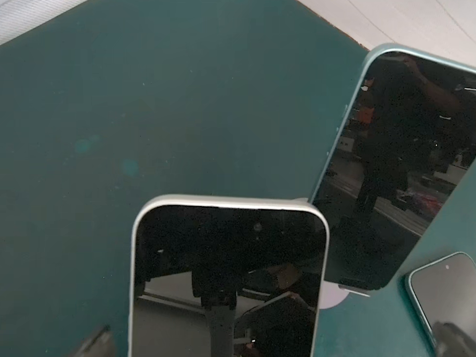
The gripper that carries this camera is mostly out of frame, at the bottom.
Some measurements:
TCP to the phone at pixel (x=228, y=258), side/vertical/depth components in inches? 0.7 inches left, 0.2 inches up, 1.1 inches forward.
